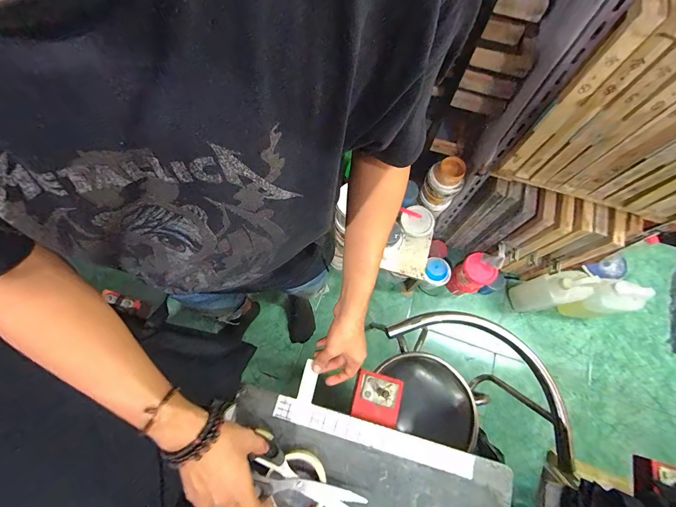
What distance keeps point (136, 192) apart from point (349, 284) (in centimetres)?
30.8

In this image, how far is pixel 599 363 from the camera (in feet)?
4.60

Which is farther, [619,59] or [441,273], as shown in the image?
[441,273]

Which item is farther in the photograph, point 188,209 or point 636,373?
point 636,373

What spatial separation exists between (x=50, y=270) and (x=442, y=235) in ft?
4.44

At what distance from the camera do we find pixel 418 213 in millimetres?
1204

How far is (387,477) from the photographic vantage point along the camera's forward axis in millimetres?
484

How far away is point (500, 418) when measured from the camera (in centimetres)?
140.6

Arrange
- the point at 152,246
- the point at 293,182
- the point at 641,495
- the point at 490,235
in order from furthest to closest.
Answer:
the point at 490,235
the point at 641,495
the point at 152,246
the point at 293,182

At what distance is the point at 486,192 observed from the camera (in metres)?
1.08

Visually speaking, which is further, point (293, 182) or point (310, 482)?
point (310, 482)

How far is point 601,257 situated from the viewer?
1.32 metres

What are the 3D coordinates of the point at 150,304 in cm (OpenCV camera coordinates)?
(-34.8, 9.5, 57.8)

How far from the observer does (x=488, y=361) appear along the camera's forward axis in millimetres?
1416

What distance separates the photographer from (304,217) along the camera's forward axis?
0.31 meters

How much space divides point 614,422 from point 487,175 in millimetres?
1212

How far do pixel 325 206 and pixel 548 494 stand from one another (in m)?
0.56

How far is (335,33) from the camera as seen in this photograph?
162 millimetres

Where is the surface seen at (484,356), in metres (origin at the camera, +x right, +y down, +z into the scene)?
(0.667, 0.472, 1.425)

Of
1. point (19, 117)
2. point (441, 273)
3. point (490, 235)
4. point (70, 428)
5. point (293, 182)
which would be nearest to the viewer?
point (19, 117)

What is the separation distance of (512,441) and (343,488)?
1.24 metres

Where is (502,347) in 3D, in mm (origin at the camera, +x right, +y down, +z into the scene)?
(737, 419, 1396)

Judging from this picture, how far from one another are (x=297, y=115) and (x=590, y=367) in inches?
70.08
